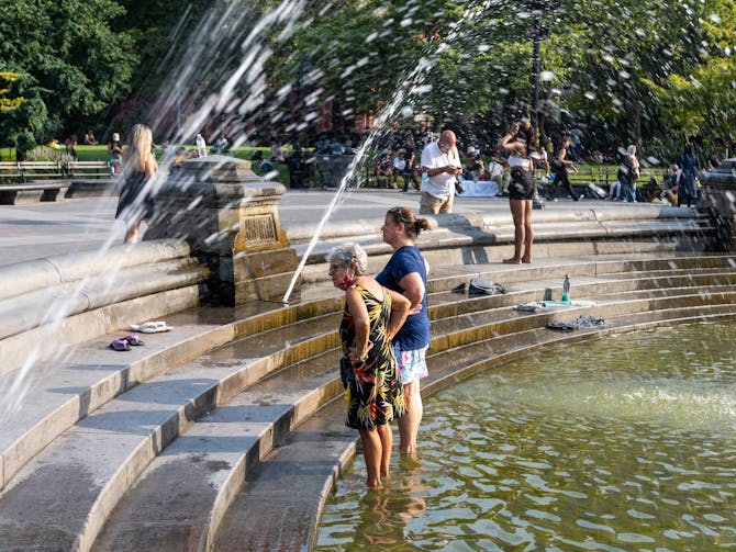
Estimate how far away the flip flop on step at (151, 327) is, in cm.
809.4
